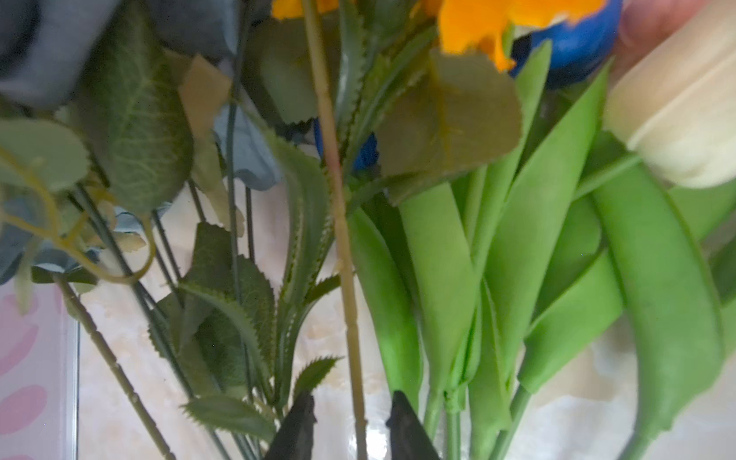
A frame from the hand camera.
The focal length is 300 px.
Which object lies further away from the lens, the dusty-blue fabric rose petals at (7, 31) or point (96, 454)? point (96, 454)
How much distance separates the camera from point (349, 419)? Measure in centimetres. approximately 14.2 cm
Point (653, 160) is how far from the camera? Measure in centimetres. approximately 7.8 cm
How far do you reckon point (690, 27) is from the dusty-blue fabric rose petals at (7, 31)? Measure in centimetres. approximately 13.4 cm
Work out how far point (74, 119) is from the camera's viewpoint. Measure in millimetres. approximately 60 mm
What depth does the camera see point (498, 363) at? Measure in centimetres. approximately 10.2 cm
